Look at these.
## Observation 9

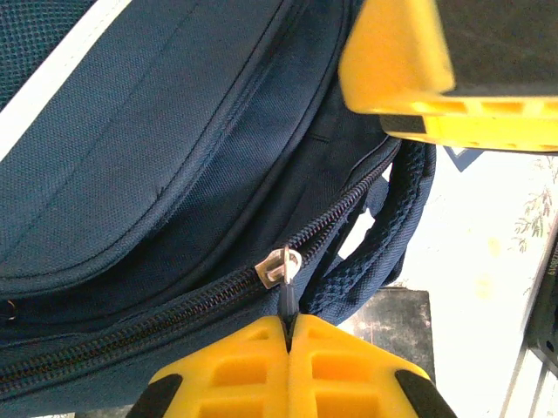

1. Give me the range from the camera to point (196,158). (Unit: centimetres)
12.4 centimeters
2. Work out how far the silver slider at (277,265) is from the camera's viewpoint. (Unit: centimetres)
9.6 centimeters
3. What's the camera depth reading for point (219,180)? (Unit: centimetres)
13.9 centimeters
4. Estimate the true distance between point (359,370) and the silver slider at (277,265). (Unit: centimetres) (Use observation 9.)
3.6 centimeters
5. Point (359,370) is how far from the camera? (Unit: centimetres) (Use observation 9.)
6.9 centimeters
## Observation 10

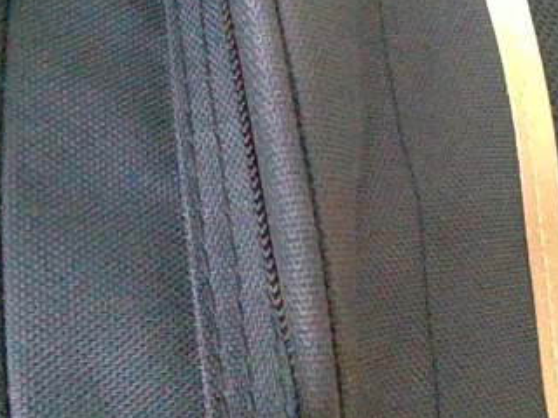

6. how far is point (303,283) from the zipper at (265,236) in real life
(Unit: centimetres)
0.9 centimeters
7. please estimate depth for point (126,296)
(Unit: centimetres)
10.4 centimeters
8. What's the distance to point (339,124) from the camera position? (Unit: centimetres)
9.8 centimeters
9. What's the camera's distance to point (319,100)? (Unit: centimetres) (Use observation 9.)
16.0 centimeters
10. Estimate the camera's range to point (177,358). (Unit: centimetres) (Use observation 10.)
10.2 centimeters
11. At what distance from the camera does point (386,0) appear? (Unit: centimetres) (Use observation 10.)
12.9 centimeters
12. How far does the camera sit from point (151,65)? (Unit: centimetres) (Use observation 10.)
11.6 centimeters
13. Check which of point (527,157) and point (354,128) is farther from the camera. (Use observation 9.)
point (527,157)
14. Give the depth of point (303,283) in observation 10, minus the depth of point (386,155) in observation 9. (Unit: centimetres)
-5.4 centimeters
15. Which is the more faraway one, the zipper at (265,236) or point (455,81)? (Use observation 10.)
point (455,81)
